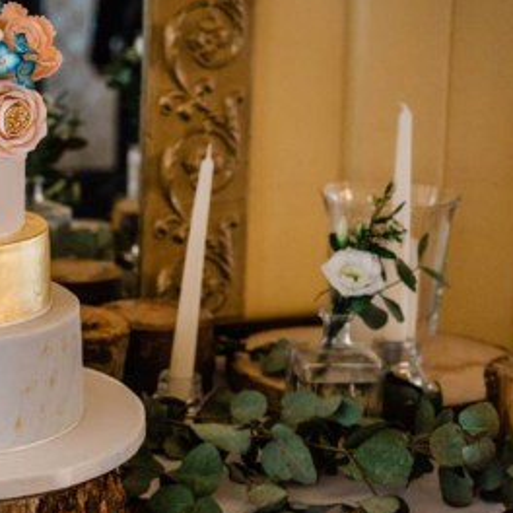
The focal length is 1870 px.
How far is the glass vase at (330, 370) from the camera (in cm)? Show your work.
Edge pixels: (323, 314), (378, 414)
Actual span: about 13.3 cm
Apparent span = sqrt((378 - 323)^2 + (414 - 314)^2) = 114 px
Depth = focal length * actual span / apparent span = 1870 * 13.3 / 114 = 218.2 cm
